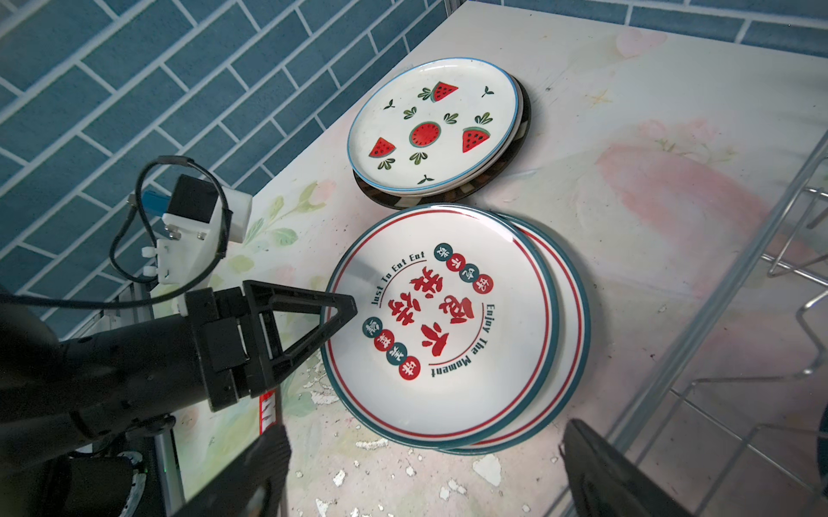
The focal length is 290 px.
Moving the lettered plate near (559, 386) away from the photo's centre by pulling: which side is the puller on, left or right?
Right.

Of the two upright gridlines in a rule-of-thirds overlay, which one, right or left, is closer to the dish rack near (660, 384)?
Right.

